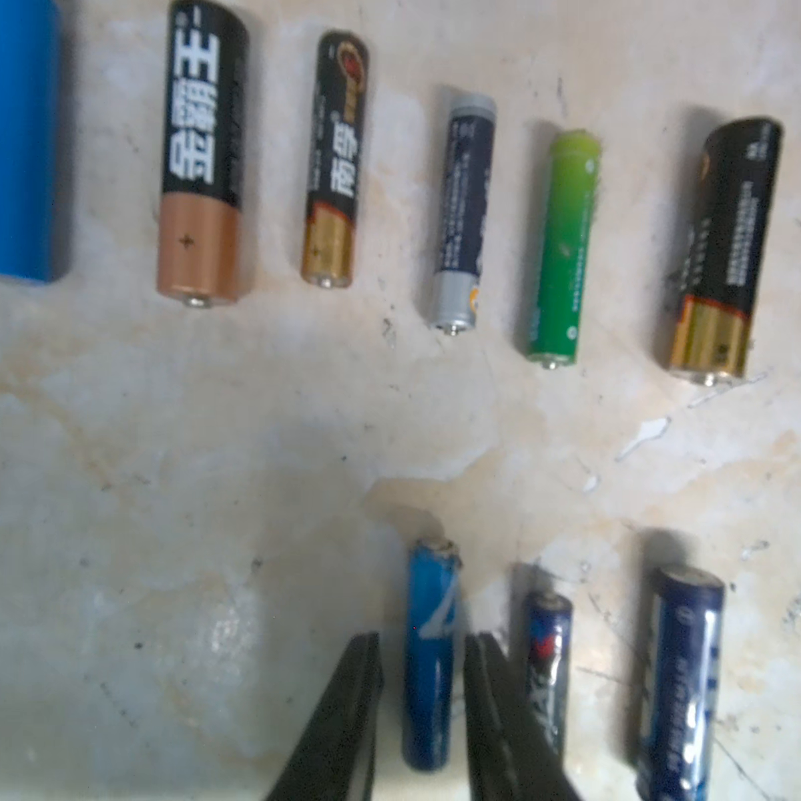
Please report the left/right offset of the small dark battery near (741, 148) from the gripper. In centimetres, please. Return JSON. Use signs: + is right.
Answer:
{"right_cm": 6.0}
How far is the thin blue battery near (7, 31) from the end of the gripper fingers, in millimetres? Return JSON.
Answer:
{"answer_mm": 132}
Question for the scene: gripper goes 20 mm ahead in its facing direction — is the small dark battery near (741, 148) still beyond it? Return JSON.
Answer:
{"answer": true}
